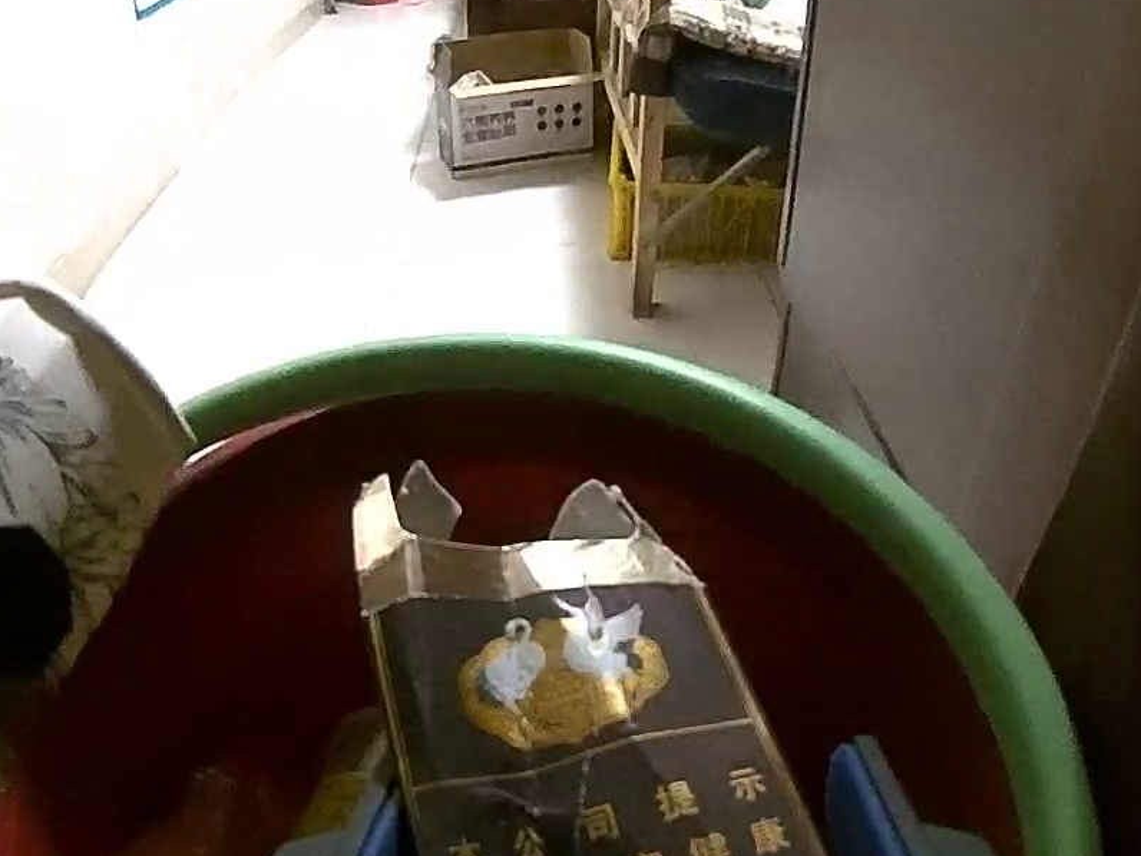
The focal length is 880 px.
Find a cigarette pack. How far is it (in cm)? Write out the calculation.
Pixel: (597, 782)
Opposite edges: (405, 808), (764, 715)
Span in pixels = √((764 − 405)² + (808 − 715)²) = 371 px
True span ≈ 5.0 cm
Depth = focal length × true span / span in pixels = 880 × 5.0 / 371 = 11.9 cm
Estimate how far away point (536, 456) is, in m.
0.214
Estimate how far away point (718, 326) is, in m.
1.209
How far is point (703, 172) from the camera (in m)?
1.152
